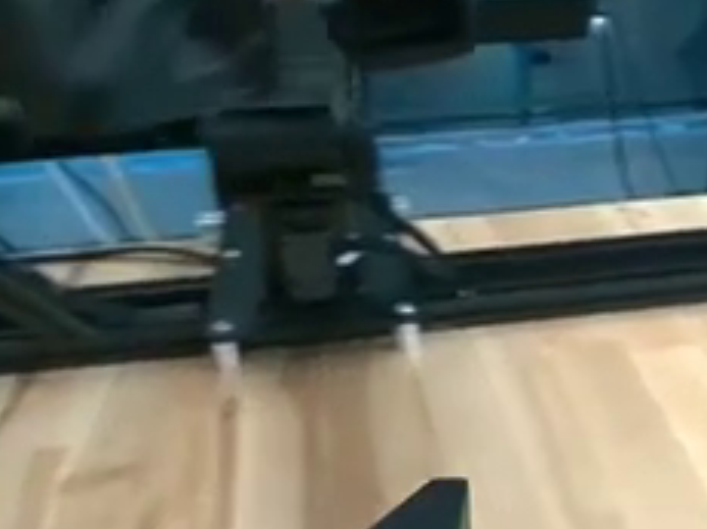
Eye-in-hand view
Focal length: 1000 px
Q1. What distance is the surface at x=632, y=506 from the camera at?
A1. The surface at x=632, y=506 sits about 44.0 centimetres away.

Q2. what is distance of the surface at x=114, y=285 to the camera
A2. Approximately 65.7 centimetres.

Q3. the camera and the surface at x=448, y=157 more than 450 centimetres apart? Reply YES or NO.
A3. NO.

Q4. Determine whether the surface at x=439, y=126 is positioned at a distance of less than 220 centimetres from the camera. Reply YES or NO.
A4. NO.

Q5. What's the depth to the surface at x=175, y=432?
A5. Around 53.6 centimetres.

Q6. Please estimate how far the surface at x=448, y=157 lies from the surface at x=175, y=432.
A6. Looks like 292.0 centimetres.

